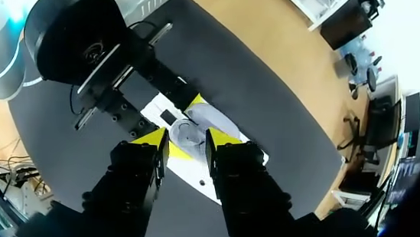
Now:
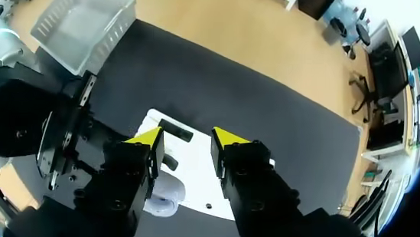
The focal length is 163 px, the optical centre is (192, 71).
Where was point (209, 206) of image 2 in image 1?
[202, 183]
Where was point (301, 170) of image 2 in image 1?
[286, 175]
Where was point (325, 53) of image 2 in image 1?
[331, 83]
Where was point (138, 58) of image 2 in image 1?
[176, 28]
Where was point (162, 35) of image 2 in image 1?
[203, 15]
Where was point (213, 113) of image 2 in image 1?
[231, 98]
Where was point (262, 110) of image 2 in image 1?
[272, 108]
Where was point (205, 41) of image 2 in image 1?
hidden
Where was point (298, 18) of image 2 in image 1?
[317, 42]
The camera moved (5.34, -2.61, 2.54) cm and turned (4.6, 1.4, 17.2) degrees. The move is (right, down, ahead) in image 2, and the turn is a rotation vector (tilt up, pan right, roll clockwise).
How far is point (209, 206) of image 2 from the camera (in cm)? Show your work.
Same point in image 1: (202, 183)
Lens distortion: too large to triangulate
Depth by eye ≈ 24.1 cm
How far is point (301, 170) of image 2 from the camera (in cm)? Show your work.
Same point in image 1: (286, 175)
Lens distortion: too large to triangulate
Depth by eye ≈ 27.1 cm
